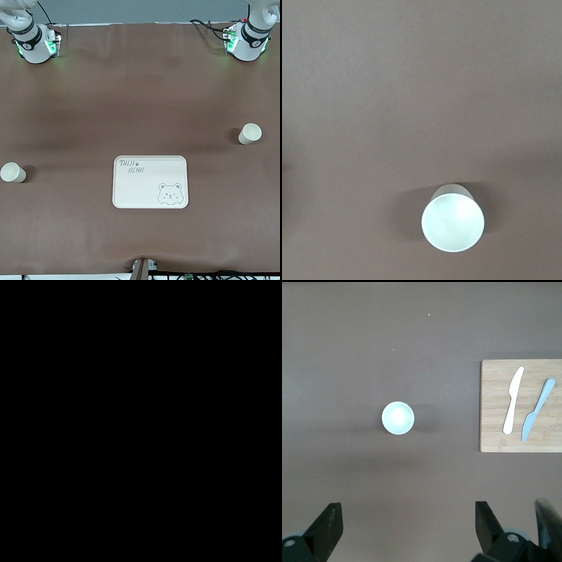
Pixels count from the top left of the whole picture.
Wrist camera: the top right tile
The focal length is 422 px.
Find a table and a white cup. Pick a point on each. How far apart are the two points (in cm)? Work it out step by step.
Table: at (396, 25), depth ≈ 55.5 cm
White cup: at (451, 219), depth ≈ 51.3 cm
Offset across the image ≈ 26.0 cm
Depth offset = 55.5 − 51.3 = 4.2 cm
Distance = √(offset across the image² + depth offset²) = √(26.0² + 4.2²) = 26.3 cm
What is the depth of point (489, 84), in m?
0.565
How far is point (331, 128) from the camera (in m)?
0.588
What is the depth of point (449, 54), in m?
0.559
